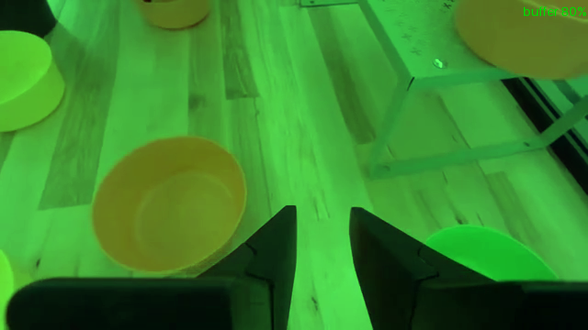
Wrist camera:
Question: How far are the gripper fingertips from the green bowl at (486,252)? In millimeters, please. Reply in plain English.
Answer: Straight-line range from the fingertips to the green bowl at (486,252): 189 millimetres.

